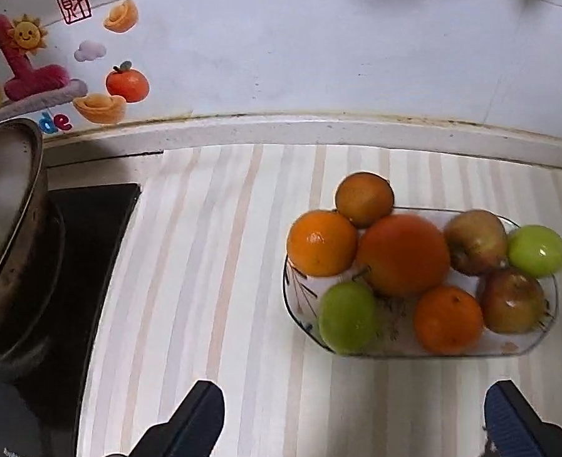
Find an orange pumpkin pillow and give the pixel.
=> This image doesn't seem to have an orange pumpkin pillow in it.
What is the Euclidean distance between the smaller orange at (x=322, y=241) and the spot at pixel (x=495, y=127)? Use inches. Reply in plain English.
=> It's about 11.2 inches.
